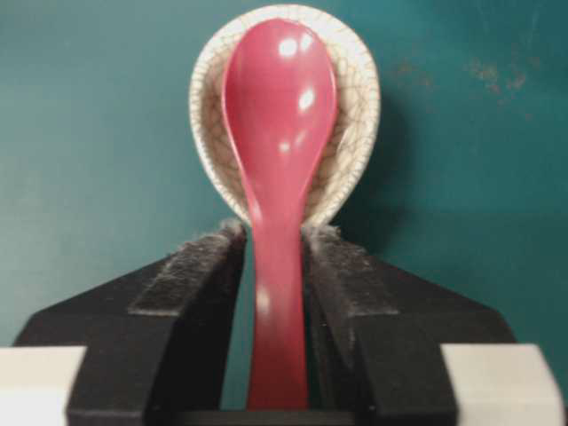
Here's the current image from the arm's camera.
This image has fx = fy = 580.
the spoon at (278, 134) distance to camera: 19 centimetres
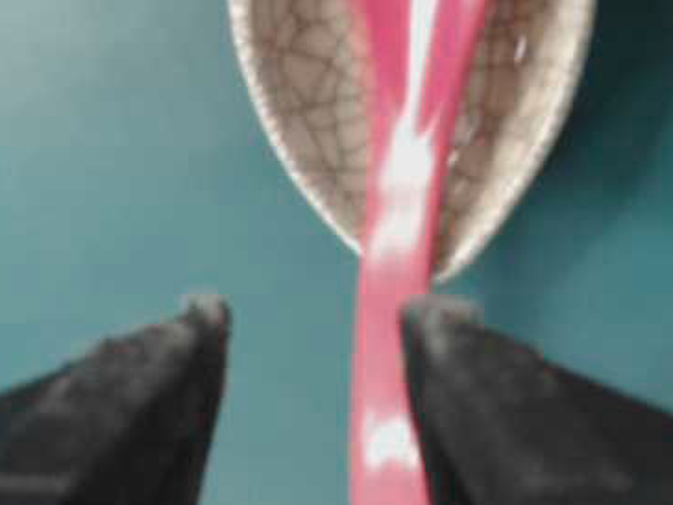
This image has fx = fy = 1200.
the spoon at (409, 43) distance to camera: 21 centimetres
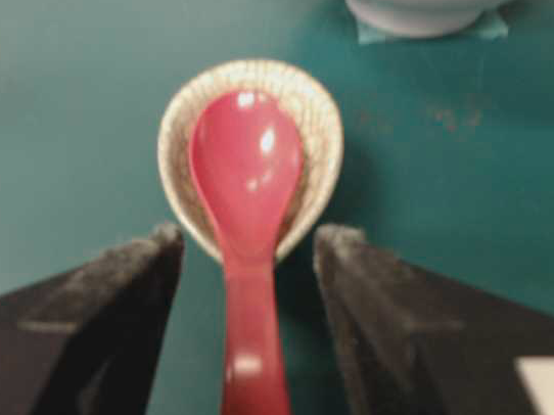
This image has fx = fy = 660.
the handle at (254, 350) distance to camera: 17 centimetres
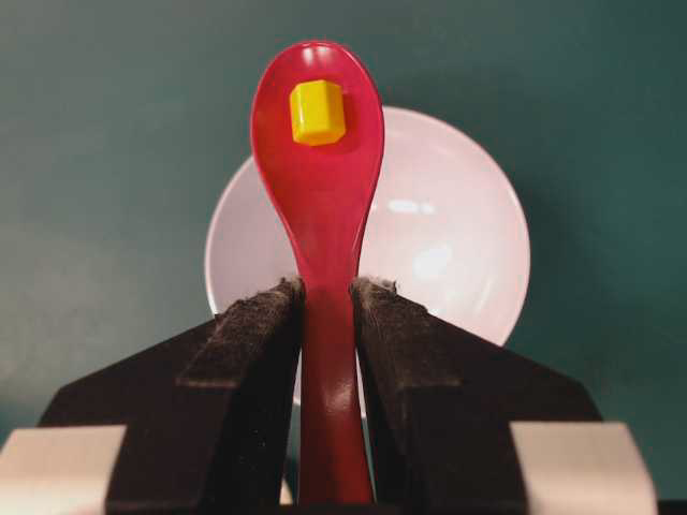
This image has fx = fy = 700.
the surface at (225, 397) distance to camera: 9 centimetres
